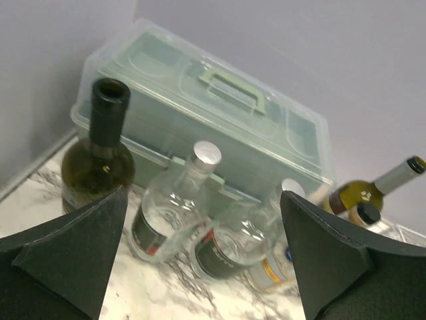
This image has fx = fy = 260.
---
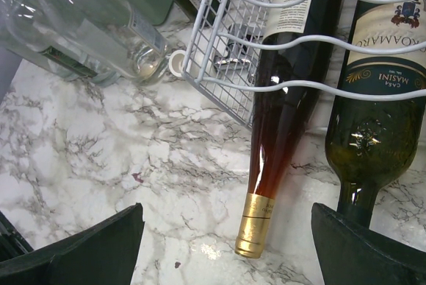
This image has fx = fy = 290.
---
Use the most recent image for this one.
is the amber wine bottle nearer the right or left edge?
Right
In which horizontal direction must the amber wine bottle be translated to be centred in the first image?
Right
